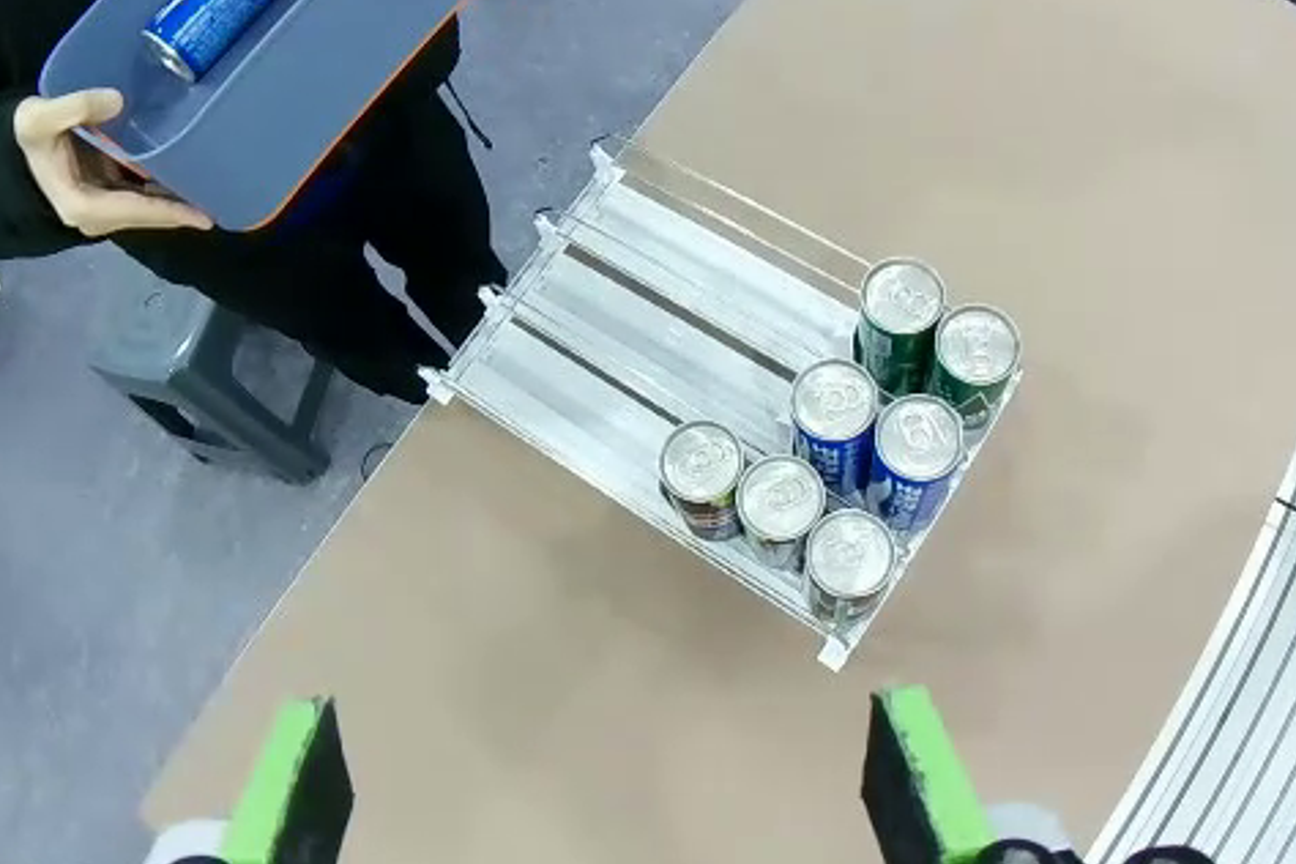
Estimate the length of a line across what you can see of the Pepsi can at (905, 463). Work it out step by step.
Actual size ≈ 4.8 cm
Edges: (874, 459), (956, 470)
Apparent size = √((956 - 874)² + (470 - 459)²) = 83 px
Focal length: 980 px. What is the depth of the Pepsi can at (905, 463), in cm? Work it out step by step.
Distance from the camera = focal length × actual size / apparent size = 980 × 4.8 / 83 = 56.7 cm
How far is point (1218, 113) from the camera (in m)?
0.71
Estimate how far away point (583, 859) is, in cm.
63.1
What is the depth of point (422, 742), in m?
0.68
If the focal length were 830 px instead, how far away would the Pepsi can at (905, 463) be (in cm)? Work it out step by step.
Distance from the camera = focal length × actual size / apparent size = 830 × 4.8 / 83 = 48.0 cm
